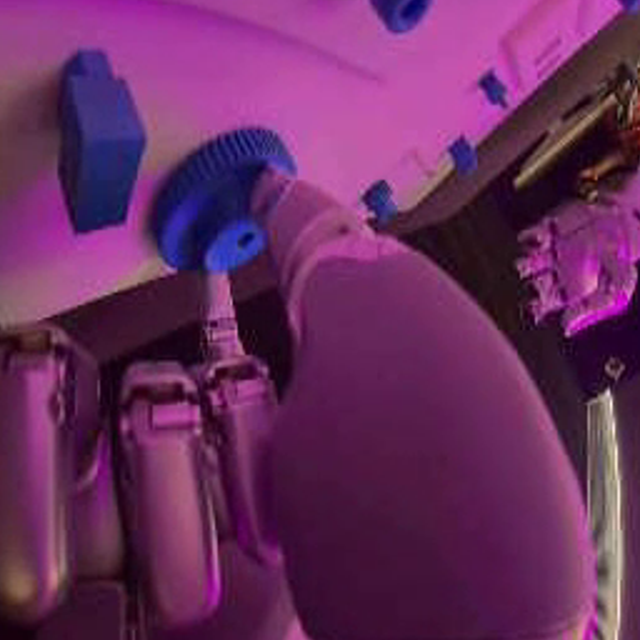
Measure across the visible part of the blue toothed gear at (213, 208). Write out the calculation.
Physical size ≈ 5.1 cm
Edge pixels: (187, 271), (248, 128)
Apparent size = √((248 - 187)² + (271 - 128)²) = 155 px
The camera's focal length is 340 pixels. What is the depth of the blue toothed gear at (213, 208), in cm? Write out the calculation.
Distance = focal length · physical size / apparent size = 340 · 5.1 / 155 = 11.2 cm
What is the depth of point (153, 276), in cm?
15.1
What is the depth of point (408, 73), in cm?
12.4
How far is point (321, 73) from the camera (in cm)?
9.6
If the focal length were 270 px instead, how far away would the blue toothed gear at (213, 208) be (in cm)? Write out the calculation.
Distance = focal length · physical size / apparent size = 270 · 5.1 / 155 = 8.9 cm
